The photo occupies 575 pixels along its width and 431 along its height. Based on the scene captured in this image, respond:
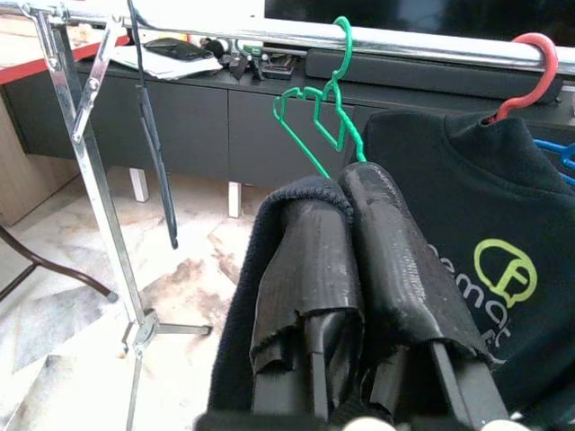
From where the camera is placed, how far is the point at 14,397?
0.855 meters

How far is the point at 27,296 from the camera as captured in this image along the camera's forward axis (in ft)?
3.513

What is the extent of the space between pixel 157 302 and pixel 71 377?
0.274 meters

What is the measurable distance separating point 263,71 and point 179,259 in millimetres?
676

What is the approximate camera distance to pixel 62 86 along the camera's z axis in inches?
18.10

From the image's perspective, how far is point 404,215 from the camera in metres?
0.075

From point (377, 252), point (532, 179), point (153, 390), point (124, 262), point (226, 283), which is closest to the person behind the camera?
point (377, 252)

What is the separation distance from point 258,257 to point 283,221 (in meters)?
0.011

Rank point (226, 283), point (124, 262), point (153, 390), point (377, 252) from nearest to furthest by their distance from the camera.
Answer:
point (377, 252)
point (124, 262)
point (153, 390)
point (226, 283)

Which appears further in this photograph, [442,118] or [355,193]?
[442,118]

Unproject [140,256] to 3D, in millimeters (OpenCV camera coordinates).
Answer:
(-491, 149, 1223)

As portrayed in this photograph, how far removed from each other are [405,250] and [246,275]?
0.131 ft

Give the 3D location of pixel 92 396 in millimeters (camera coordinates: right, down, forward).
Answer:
(-463, 440, 865)

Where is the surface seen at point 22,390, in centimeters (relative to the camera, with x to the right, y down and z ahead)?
(-62.8, 42.4, 86.9)

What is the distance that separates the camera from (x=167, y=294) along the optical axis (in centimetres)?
110.4

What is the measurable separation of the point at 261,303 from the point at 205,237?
130.9cm

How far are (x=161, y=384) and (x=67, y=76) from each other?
735 mm

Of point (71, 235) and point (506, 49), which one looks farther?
point (71, 235)

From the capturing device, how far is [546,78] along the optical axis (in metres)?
0.296

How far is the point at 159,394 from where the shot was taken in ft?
2.851

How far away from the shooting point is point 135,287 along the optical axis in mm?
707

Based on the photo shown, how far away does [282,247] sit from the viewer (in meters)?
0.072

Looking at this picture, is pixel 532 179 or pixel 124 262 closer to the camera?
pixel 532 179
